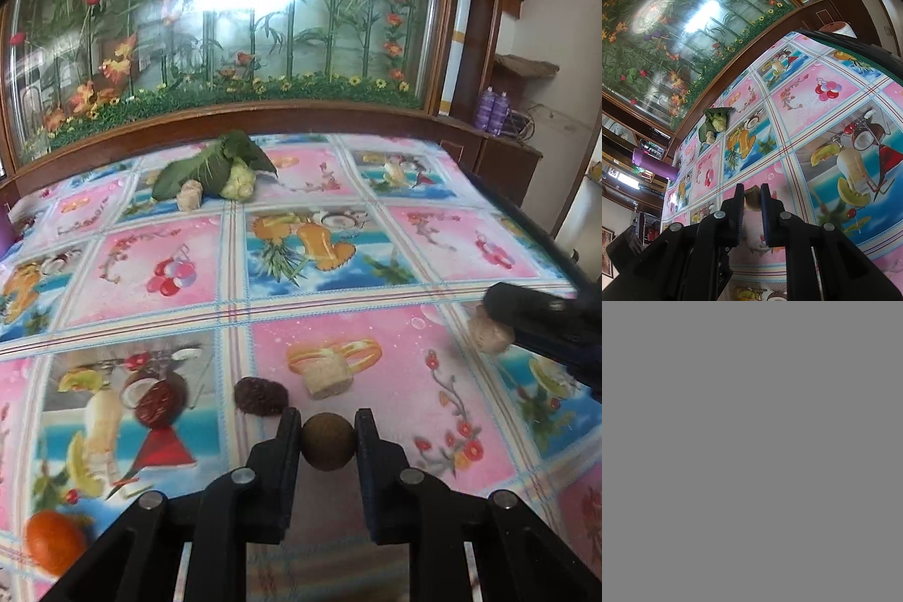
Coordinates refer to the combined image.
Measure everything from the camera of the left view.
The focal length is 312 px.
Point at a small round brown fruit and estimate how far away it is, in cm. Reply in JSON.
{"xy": [328, 442], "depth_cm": 10.8}
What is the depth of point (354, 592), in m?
0.095
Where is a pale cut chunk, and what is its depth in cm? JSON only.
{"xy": [328, 376], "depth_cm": 15.9}
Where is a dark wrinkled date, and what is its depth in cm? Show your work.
Pixel: (260, 395)
Endpoints: (233, 393), (289, 401)
Size in pixels = √((289 - 233)² + (401 - 393)²) = 57 px
Actual size ≈ 2.8 cm
Distance = focal length × actual size / size in pixels = 312 × 2.8 / 57 = 15.3 cm
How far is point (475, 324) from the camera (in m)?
0.133
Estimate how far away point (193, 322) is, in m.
0.178
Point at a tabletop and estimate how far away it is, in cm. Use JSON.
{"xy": [457, 258], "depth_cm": 25.0}
